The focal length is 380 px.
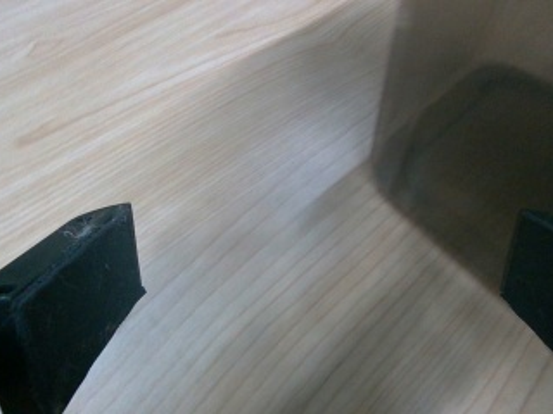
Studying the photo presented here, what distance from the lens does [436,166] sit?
17.2 centimetres

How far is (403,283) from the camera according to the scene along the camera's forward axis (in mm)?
145

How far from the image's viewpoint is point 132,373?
129 mm

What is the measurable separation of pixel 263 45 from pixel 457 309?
0.169 metres

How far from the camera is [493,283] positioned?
0.475ft

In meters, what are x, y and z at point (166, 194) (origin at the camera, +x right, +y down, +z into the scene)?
(-0.048, -0.006, 0.165)

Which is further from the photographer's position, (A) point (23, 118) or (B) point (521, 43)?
(B) point (521, 43)

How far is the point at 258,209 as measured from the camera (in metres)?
0.161

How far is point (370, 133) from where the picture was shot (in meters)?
0.182

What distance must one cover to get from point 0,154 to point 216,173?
101mm

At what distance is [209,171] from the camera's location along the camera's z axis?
0.171 metres

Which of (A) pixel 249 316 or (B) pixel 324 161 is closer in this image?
(A) pixel 249 316

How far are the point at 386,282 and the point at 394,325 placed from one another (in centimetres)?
1.7

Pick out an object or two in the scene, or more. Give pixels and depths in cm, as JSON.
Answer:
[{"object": "box wall", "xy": [524, 104], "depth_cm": 19.3}]

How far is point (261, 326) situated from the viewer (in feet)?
0.449

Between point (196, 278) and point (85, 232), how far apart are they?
76 mm

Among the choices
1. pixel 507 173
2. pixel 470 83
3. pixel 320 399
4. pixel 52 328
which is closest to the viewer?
pixel 52 328

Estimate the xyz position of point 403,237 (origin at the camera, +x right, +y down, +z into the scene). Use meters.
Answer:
(0.053, 0.013, 0.155)
